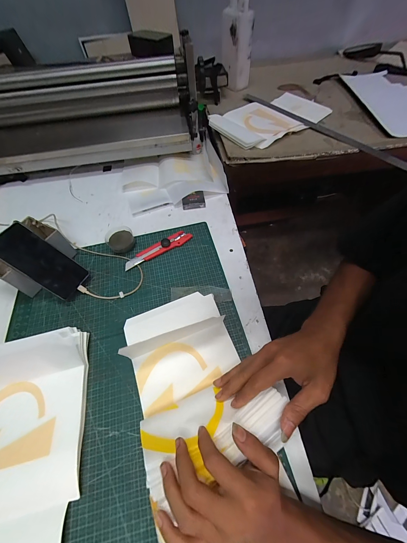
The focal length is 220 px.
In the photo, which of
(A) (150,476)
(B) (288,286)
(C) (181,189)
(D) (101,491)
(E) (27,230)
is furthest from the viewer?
(B) (288,286)

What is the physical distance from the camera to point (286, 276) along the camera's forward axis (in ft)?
4.087

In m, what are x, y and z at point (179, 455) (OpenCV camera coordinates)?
(-0.026, 0.196, 0.234)

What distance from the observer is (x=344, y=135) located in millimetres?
612

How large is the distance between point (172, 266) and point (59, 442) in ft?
1.131

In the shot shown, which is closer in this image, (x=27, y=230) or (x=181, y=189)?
(x=27, y=230)

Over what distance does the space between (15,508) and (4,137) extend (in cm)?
93.3

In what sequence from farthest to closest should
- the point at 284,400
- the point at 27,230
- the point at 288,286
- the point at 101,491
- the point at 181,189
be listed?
the point at 288,286, the point at 181,189, the point at 27,230, the point at 101,491, the point at 284,400

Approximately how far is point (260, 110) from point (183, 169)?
29.9 cm

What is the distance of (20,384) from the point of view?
369 mm

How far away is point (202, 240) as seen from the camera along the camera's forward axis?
533 millimetres

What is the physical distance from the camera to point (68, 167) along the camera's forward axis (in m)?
0.721

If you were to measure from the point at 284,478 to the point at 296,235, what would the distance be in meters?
1.264

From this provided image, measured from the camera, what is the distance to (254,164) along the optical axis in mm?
560

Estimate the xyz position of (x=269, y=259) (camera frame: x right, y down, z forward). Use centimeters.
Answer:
(39.3, -7.2, 130.7)

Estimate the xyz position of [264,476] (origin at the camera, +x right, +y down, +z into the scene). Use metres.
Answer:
(0.064, 0.215, 0.229)

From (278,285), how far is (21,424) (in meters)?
1.140

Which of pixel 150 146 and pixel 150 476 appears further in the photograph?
pixel 150 146

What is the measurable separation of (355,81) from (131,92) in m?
0.822

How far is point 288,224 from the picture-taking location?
4.507ft

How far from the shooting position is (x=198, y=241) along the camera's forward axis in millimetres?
533

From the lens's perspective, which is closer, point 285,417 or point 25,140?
point 285,417

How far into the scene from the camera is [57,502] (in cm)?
29.4
